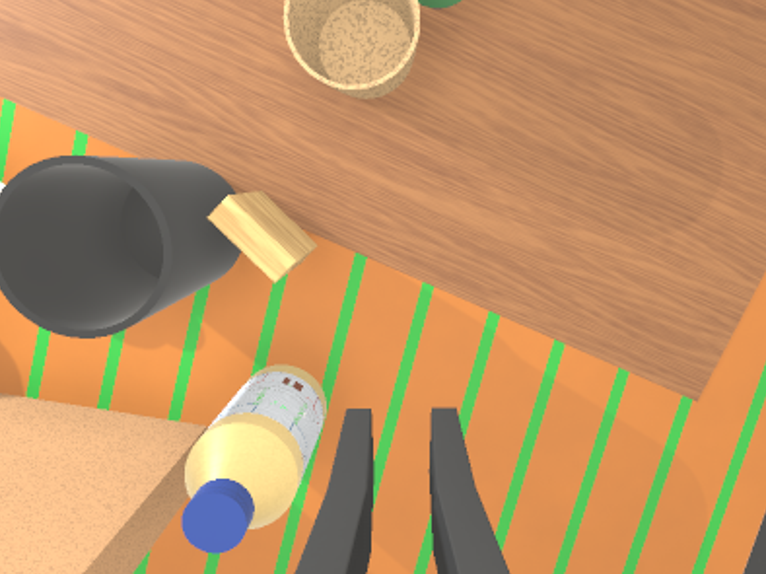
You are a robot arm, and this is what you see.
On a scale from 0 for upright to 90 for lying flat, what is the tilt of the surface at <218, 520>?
90°

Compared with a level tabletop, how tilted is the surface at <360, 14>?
0°

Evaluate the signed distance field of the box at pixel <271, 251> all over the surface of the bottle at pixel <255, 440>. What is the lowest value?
7.1 cm

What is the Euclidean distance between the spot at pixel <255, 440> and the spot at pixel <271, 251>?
9.9 cm

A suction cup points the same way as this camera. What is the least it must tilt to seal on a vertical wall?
78°

